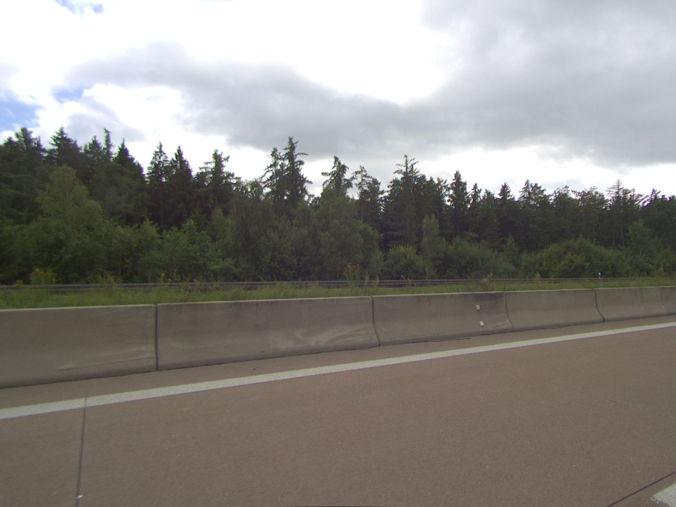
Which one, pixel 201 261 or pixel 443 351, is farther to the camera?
pixel 201 261

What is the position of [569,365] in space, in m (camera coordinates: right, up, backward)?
(3.29, -1.53, -5.89)

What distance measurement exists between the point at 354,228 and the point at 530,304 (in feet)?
124

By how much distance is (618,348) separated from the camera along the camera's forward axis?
23.0 ft

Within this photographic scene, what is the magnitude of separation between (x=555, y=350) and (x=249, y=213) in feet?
126

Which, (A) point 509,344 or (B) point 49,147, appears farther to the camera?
(B) point 49,147

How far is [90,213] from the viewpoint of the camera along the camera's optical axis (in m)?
34.4

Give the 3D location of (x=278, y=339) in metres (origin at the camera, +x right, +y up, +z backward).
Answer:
(-0.90, -1.25, -6.30)

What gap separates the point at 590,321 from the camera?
10.2 m

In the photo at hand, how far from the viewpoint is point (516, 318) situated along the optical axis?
9.08 metres

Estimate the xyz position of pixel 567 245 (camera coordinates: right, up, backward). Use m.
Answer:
(40.02, 1.28, -72.57)

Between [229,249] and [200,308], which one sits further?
[229,249]

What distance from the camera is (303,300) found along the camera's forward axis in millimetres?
6665

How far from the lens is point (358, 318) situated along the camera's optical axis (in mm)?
7133

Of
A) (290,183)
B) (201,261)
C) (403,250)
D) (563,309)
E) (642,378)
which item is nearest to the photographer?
(642,378)

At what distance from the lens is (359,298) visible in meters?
7.18

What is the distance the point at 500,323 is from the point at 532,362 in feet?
9.08

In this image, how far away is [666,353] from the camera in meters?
6.75

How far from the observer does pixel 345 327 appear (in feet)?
22.8

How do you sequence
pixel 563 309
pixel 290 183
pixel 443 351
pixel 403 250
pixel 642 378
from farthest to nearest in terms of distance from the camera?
1. pixel 290 183
2. pixel 403 250
3. pixel 563 309
4. pixel 443 351
5. pixel 642 378

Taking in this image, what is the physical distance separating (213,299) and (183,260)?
36.3 metres

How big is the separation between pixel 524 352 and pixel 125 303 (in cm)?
597

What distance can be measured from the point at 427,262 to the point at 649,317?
4064 cm
